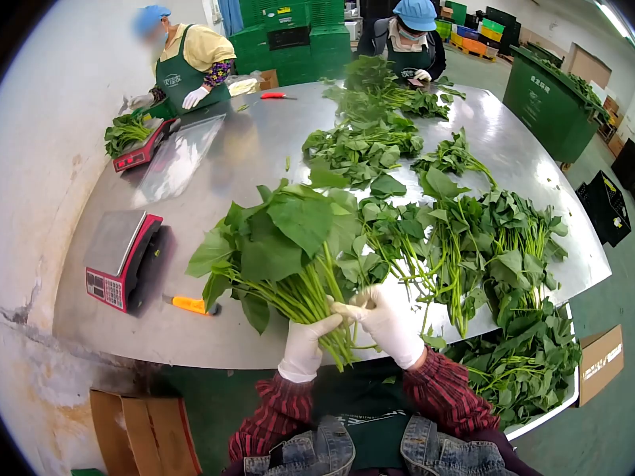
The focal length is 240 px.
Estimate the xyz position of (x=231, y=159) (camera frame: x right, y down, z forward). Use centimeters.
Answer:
(-58.5, -52.9, 151.2)

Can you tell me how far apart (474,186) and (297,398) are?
804 mm

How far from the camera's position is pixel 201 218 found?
0.67 meters

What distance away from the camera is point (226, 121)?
1.27m

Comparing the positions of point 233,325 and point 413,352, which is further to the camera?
point 233,325

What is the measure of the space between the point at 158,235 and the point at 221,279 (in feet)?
1.72

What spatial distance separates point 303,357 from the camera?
0.33 meters

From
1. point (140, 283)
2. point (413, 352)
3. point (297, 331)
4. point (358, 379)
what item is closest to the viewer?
point (413, 352)

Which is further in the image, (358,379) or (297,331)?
(358,379)

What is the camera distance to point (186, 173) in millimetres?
828

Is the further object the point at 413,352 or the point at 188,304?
the point at 188,304

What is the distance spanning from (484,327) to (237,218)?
0.58 m

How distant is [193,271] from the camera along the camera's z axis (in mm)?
336

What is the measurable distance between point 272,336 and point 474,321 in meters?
0.47

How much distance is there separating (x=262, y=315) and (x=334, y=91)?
103.3 cm

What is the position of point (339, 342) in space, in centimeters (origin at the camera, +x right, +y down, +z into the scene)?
(3.3, 16.3, 35.5)

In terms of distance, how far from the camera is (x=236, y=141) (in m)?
1.46

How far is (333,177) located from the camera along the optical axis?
32.1cm

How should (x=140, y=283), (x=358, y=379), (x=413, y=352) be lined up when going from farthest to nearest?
(x=140, y=283) → (x=358, y=379) → (x=413, y=352)

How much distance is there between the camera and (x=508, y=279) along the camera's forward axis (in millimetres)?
424

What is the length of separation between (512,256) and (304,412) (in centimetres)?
53.0

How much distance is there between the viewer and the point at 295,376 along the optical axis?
1.042ft

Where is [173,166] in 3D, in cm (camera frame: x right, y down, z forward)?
(-63.6, -31.8, 90.8)
